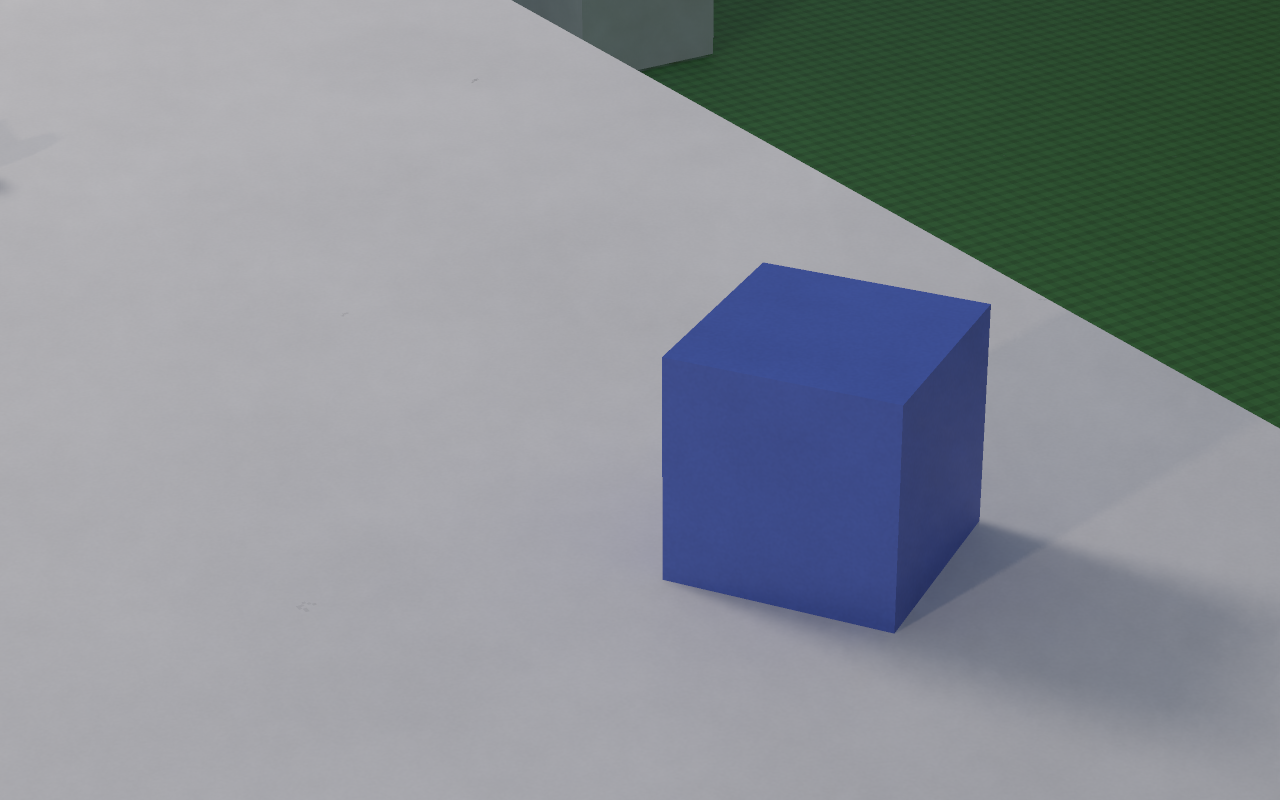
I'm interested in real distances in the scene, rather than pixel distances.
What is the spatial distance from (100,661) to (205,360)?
0.120 meters

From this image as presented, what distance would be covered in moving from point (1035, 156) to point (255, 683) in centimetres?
227.4

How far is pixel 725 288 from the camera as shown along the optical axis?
64.0 centimetres

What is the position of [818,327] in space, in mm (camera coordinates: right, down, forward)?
(32, -13, 516)

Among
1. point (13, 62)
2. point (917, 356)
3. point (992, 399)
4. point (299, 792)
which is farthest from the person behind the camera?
point (13, 62)

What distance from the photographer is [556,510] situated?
0.549 m

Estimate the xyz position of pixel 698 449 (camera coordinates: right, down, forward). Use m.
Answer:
(0.010, 0.009, 0.510)

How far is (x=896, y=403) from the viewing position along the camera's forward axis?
19.23 inches

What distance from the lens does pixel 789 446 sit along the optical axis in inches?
19.73

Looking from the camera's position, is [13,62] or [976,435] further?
[13,62]

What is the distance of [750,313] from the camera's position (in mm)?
521

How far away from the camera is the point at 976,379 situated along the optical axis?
52.5 centimetres

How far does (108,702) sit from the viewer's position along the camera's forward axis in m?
0.490

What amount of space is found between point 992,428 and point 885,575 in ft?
0.275

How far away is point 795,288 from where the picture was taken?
20.90 inches

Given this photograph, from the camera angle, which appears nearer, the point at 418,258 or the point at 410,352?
the point at 410,352

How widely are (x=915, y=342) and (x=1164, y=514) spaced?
70 millimetres
